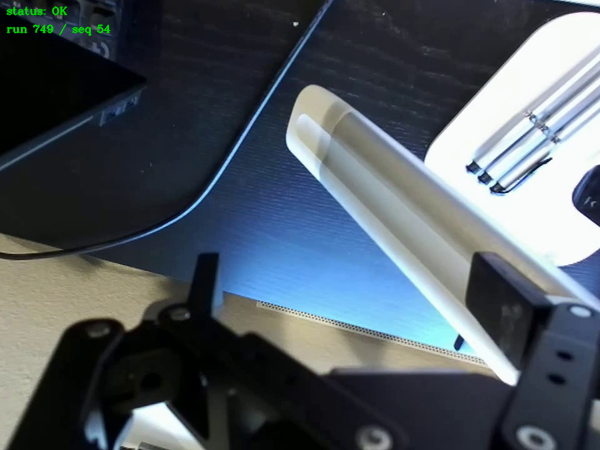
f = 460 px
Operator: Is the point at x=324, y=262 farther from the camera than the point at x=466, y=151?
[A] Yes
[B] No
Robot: A
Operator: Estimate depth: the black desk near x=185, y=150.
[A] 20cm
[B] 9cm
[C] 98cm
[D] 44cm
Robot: D
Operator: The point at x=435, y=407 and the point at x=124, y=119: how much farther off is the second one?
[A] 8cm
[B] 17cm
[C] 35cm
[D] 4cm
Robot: C
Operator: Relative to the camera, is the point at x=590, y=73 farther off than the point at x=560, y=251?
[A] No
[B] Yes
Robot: A
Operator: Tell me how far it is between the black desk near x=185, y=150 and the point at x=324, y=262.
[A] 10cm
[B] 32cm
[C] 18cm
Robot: C
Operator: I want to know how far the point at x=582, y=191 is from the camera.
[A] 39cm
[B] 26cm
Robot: A
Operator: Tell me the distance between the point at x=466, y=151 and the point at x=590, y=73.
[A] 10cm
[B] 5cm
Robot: A
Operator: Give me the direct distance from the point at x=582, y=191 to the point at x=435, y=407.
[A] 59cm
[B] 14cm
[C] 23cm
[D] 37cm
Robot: D
